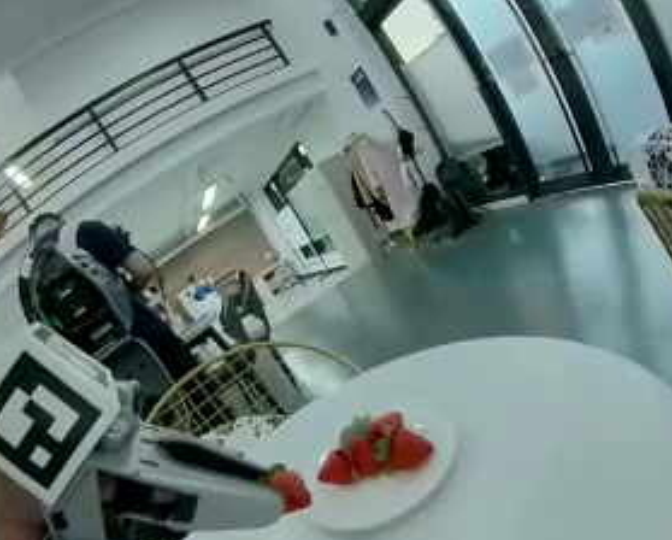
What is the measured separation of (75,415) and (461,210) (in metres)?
4.159

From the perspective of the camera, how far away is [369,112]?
4496 millimetres

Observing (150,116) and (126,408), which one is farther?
(150,116)

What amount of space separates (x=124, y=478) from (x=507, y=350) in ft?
1.180

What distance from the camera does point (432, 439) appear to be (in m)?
0.276

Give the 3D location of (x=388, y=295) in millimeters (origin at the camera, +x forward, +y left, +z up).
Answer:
(3422, -491, -222)

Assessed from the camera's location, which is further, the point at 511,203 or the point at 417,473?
the point at 511,203

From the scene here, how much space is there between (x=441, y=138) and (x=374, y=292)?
2069mm

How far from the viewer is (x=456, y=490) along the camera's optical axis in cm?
21.9

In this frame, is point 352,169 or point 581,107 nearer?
point 581,107

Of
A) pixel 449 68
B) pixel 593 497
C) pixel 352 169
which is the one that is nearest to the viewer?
pixel 593 497

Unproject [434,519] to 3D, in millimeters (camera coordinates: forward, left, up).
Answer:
(203, -71, -163)

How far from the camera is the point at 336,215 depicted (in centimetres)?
525.8

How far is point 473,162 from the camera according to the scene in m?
4.184

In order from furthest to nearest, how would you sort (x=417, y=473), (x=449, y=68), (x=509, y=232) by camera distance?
(x=449, y=68) → (x=509, y=232) → (x=417, y=473)

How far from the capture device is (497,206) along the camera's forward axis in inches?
164.13

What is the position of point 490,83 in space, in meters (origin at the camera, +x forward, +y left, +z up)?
(3.475, -1.451, 1.854)

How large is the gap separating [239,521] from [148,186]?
4.902 m

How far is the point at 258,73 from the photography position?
4928 millimetres

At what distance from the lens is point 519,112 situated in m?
3.415

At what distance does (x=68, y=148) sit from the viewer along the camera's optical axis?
13.045ft

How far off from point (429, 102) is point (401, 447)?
180.97 inches

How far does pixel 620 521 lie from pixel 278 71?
554.5cm
